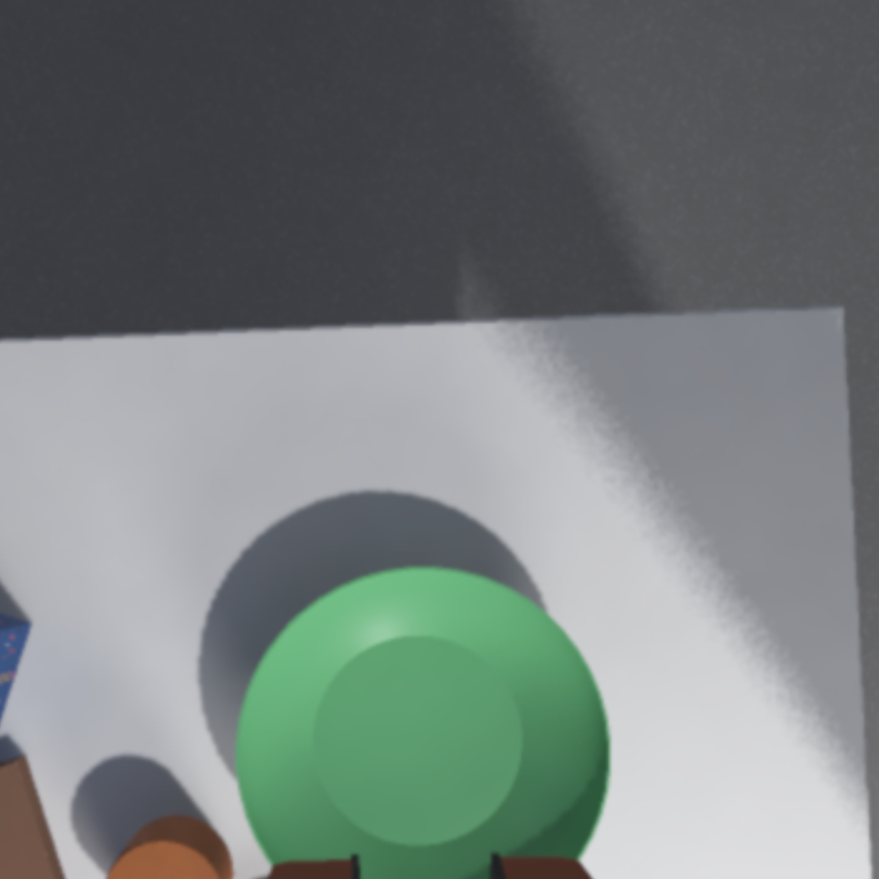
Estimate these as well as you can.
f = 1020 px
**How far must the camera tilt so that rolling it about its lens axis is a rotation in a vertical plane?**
82 deg

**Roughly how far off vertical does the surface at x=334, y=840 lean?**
51 deg

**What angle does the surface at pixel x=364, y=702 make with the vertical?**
90 deg

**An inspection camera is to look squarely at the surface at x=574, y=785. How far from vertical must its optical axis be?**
48 deg

